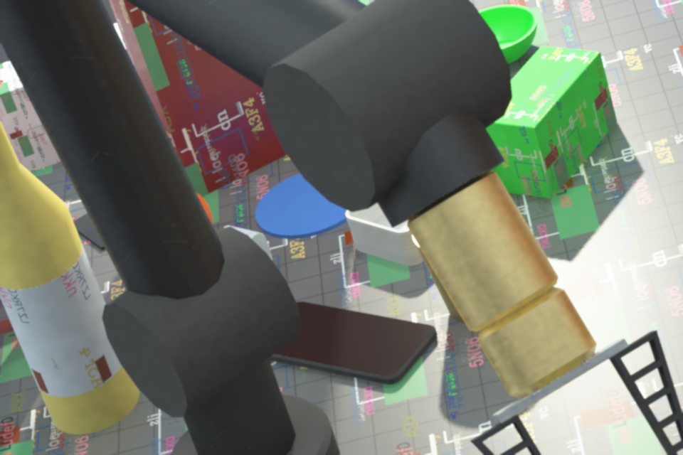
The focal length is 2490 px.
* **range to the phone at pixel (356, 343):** 203 centimeters
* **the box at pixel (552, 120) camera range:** 212 centimeters
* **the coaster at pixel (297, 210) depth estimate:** 222 centimeters
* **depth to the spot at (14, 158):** 193 centimeters
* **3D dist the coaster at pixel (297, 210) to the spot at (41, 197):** 34 centimeters
